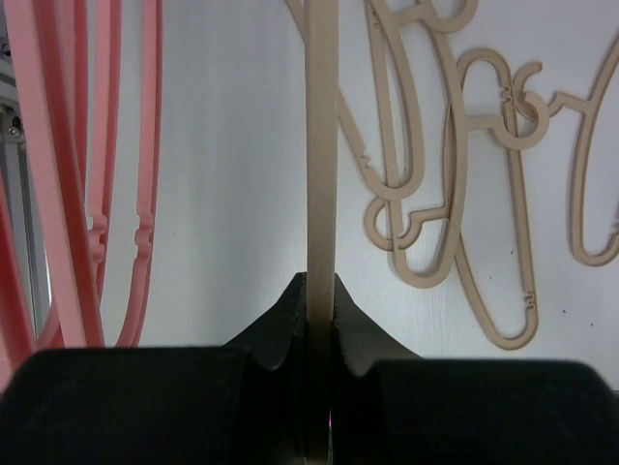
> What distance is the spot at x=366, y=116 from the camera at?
About 50 cm
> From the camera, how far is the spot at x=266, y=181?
About 49 cm
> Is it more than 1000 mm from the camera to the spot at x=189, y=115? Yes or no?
No
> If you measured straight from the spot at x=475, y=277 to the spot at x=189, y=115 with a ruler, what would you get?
About 44 cm
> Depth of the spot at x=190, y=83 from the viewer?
About 47 cm
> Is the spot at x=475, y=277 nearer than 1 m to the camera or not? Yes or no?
Yes
